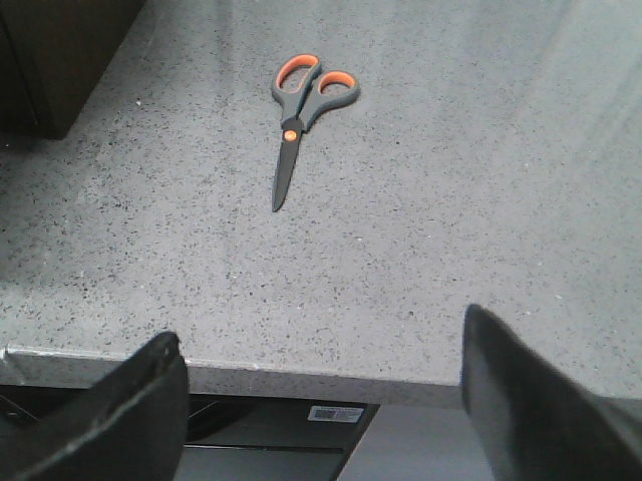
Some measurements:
Q1. What's the move from fingertips to the scissors at (299,115), per gripper axis?
A1. left 0.022 m, up 0.013 m and forward 0.333 m

